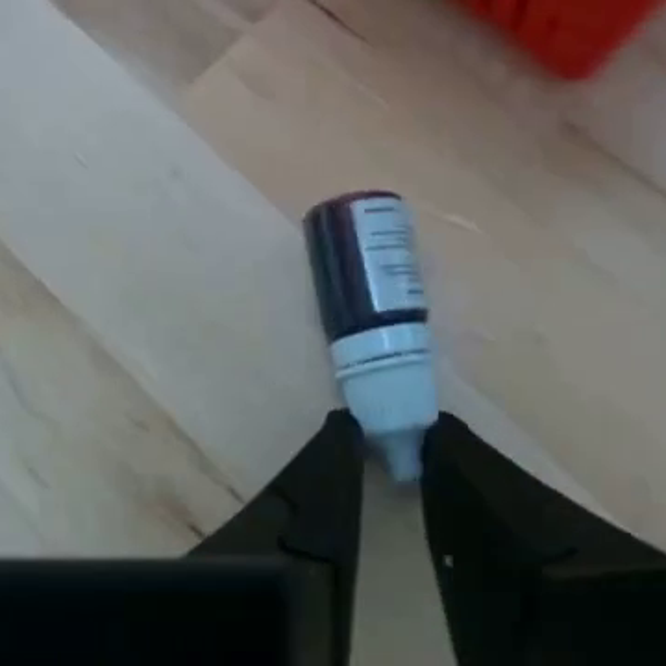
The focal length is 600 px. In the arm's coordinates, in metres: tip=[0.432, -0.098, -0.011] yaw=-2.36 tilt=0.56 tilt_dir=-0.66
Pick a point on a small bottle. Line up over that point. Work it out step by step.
Small bottle: pixel (357, 224)
Spot straight below the gripper: (393, 439)
Offset right in the image ≈ -0.006 m
Offset up in the image ≈ 0.035 m
Image right, in the arm's axes = (cos(yaw), sin(yaw)) = (cos(-2.36), sin(-2.36)) = (-0.710, -0.704)
Image up, in the arm's axes = (-sin(yaw), cos(yaw)) = (0.704, -0.710)
Move = offset right · image right + offset up · image up = -0.006 · (-0.710, -0.704) + 0.035 · (0.704, -0.710) = (0.029, -0.021) m
Target = tip + move = (0.432, -0.098) + (0.029, -0.021) = (0.461, -0.119) m
Distance to move = √(0.029² + (-0.021)²) = 0.036 m
Lined up already (within 0.02 m)? 0.036 ≥ 0.02, so no
